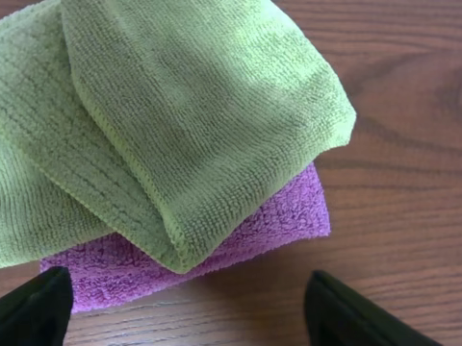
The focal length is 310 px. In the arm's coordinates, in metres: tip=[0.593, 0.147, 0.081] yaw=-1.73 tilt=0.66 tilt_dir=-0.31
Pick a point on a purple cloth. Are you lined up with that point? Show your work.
Purple cloth: at (116, 275)
Spot straight below the gripper: (175, 274)
Offset right in the image ≈ -0.026 m
Offset up in the image ≈ -0.005 m
Image right, in the arm's axes = (cos(yaw), sin(yaw)) = (cos(-1.73), sin(-1.73)) = (-0.159, -0.987)
Image up, in the arm's axes = (-sin(yaw), cos(yaw)) = (0.987, -0.159)
Move = offset right × image right + offset up × image up = -0.026 × (-0.159, -0.987) + (-0.005) × (0.987, -0.159) = (-0.001, 0.026) m
Goal = tip + move = (0.593, 0.147) + (-0.001, 0.026) = (0.592, 0.173) m
Distance to move = √((-0.001)² + 0.026²) = 0.026 m
Lined up (within 0.02 m)? 0.026 ≥ 0.02, so no
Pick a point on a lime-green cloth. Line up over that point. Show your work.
Lime-green cloth: at (157, 106)
Spot straight below the gripper: (175, 274)
Offset right in the image ≈ -0.009 m
Offset up in the image ≈ 0.068 m
Image right, in the arm's axes = (cos(yaw), sin(yaw)) = (cos(-1.73), sin(-1.73)) = (-0.159, -0.987)
Image up, in the arm's axes = (-sin(yaw), cos(yaw)) = (0.987, -0.159)
Move = offset right × image right + offset up × image up = -0.009 × (-0.159, -0.987) + 0.068 × (0.987, -0.159) = (0.069, -0.002) m
Goal = tip + move = (0.593, 0.147) + (0.069, -0.002) = (0.662, 0.145) m
Distance to move = √(0.069² + (-0.002)²) = 0.069 m
Lined up before moving (within 0.02 m)? 0.069 ≥ 0.02, so no
